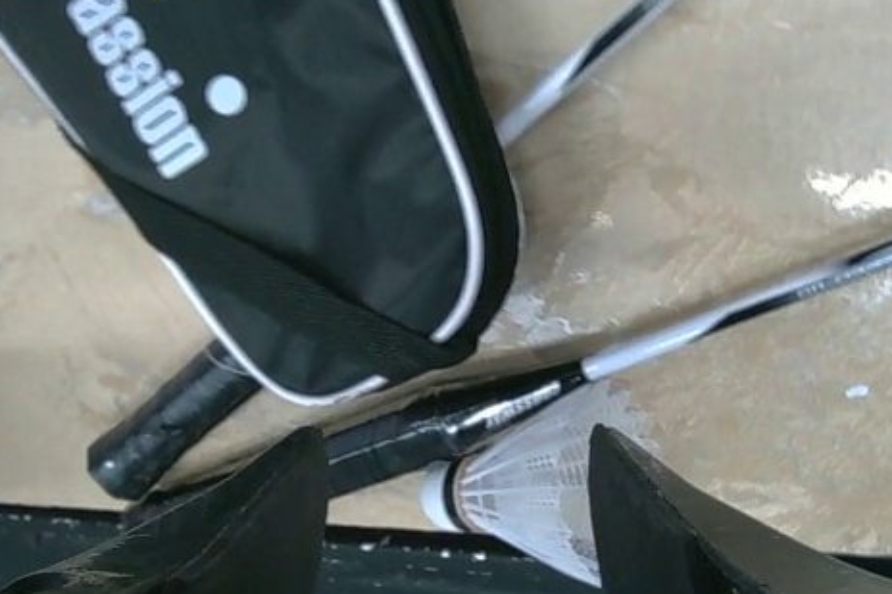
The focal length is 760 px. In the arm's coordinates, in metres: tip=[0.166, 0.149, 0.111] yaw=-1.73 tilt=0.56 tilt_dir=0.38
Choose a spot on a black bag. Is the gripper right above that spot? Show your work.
Black bag: pixel (245, 45)
Spot straight below the gripper: (560, 289)
Error right in the image ≈ -0.083 m
Error up in the image ≈ 0.072 m
Image right, in the arm's axes = (cos(yaw), sin(yaw)) = (cos(-1.73), sin(-1.73)) = (-0.159, -0.987)
Image up, in the arm's axes = (-sin(yaw), cos(yaw)) = (0.987, -0.159)
Move = error right × image right + error up × image up = -0.083 × (-0.159, -0.987) + 0.072 × (0.987, -0.159) = (0.084, 0.070) m
New position = tip + move = (0.166, 0.149) + (0.084, 0.070) = (0.250, 0.219) m
Distance to move = √(0.084² + 0.070²) = 0.109 m
Lined up (within 0.02 m)? 0.109 ≥ 0.02, so no
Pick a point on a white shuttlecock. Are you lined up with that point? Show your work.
White shuttlecock: pixel (518, 491)
Spot straight below the gripper: (560, 289)
Error right in the image ≈ -0.005 m
Error up in the image ≈ -0.058 m
Image right, in the arm's axes = (cos(yaw), sin(yaw)) = (cos(-1.73), sin(-1.73)) = (-0.159, -0.987)
Image up, in the arm's axes = (-sin(yaw), cos(yaw)) = (0.987, -0.159)
Move = error right × image right + error up × image up = -0.005 × (-0.159, -0.987) + (-0.058) × (0.987, -0.159) = (-0.056, 0.014) m
New position = tip + move = (0.166, 0.149) + (-0.056, 0.014) = (0.110, 0.163) m
Distance to move = √((-0.056)² + 0.014²) = 0.058 m
Lined up (within 0.02 m)? 0.058 ≥ 0.02, so no
